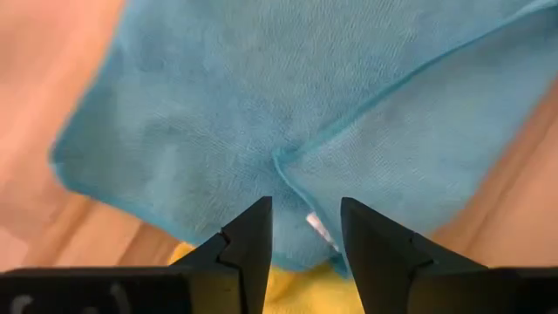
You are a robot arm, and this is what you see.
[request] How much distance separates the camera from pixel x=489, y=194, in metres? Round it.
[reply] 0.16 metres
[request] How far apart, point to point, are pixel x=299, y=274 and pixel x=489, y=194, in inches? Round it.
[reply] 5 inches
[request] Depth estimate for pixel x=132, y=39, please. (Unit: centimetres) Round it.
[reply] 15 centimetres
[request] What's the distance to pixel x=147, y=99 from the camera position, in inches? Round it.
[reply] 6 inches
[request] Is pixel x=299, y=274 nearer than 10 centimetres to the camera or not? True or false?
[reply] False
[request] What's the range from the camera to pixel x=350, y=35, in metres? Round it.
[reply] 0.16 metres
